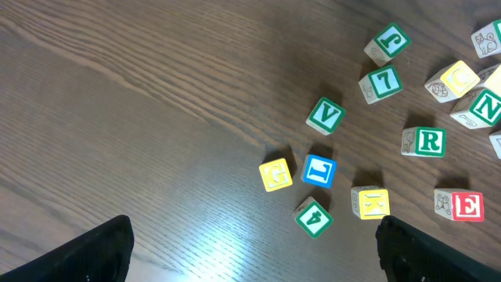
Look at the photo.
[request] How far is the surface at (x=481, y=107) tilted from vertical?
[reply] 89 degrees
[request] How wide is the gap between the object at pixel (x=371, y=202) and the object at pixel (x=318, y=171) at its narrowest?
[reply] 2.6 cm
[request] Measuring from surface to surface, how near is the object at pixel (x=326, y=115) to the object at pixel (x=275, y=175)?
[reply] 4.8 cm
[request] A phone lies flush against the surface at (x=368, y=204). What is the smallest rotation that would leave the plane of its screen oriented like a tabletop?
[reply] 1 degree
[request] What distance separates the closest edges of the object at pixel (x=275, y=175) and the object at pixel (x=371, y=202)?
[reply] 6.7 cm
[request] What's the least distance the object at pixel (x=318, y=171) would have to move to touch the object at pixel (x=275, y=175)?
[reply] 1.2 cm
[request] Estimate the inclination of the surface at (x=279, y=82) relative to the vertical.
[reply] 90 degrees
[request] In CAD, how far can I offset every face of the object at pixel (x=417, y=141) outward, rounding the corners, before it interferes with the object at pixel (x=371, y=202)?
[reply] 4.5 cm
